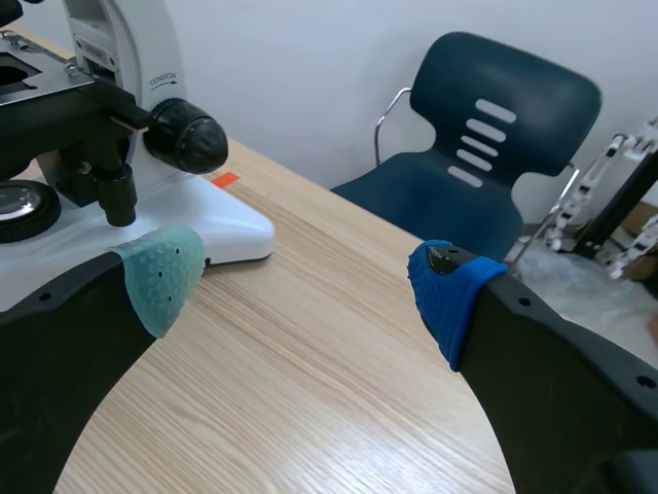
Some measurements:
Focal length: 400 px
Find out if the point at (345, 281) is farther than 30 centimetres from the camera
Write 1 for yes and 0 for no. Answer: 1
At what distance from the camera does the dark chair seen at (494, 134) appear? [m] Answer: roughly 1.055 metres
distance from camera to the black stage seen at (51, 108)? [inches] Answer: roughly 9.2 inches
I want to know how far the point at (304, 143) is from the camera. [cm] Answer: roughly 128.9 centimetres
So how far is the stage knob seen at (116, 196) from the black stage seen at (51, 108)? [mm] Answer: roughly 71 millimetres
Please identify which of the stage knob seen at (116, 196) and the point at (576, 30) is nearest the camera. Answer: the stage knob seen at (116, 196)
